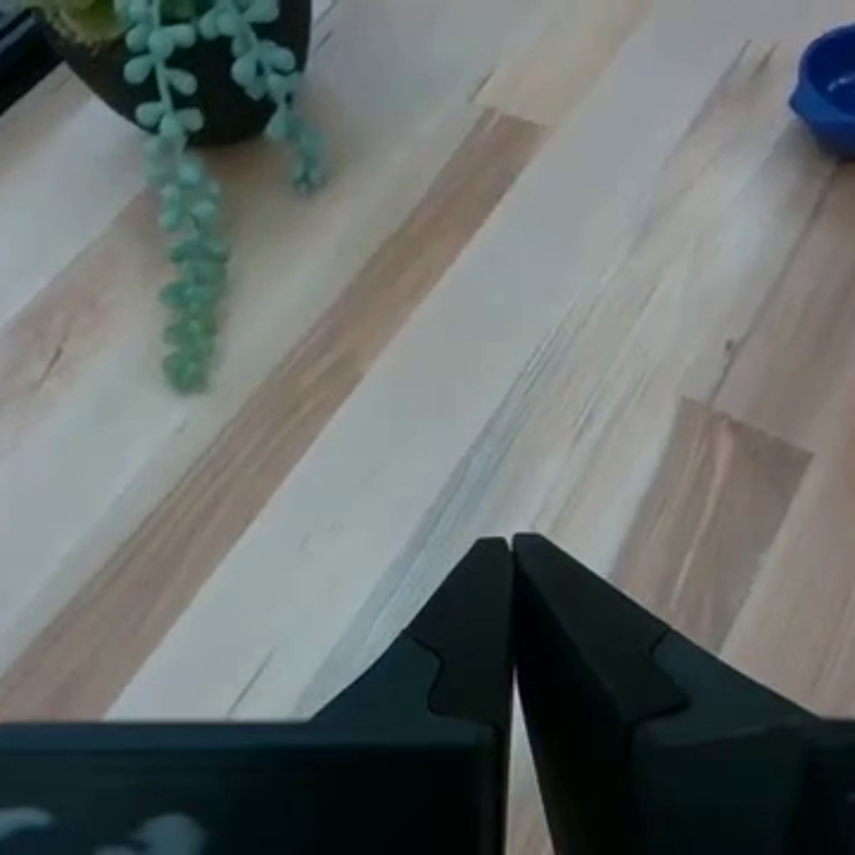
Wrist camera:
Tell me how to nudge the arm so it's aiming right at the trailing succulent located at (181, 169). Answer in a sentence. Answer: Translate 4.0 inches to the left and 2.0 inches up.
how far is the trailing succulent located at (181, 169) in front of gripper along the direction its pointing
Tell me briefly. Answer: About 7.5 inches.
